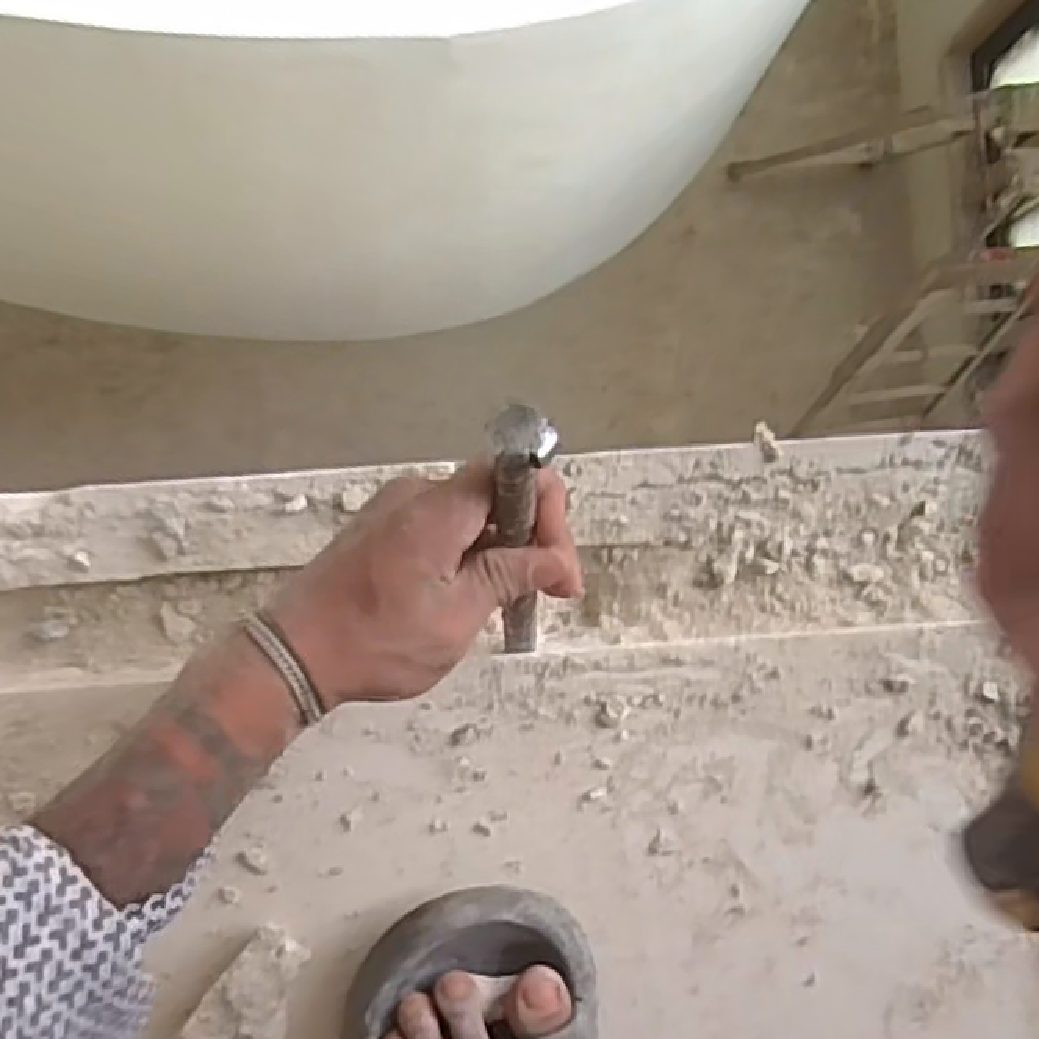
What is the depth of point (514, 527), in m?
0.423
